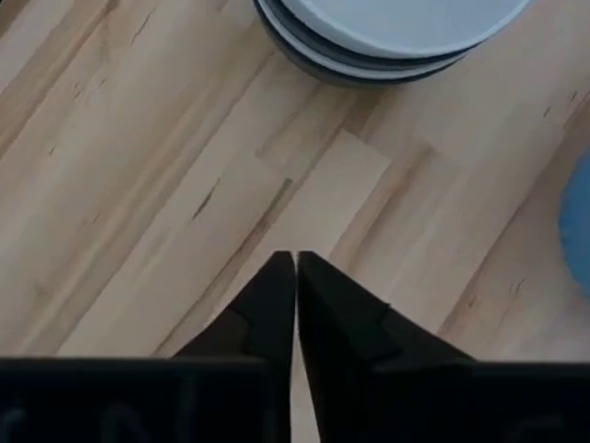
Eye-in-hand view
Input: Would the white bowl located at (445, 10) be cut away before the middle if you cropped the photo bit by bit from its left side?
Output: no
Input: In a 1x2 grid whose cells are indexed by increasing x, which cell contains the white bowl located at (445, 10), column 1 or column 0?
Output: column 1
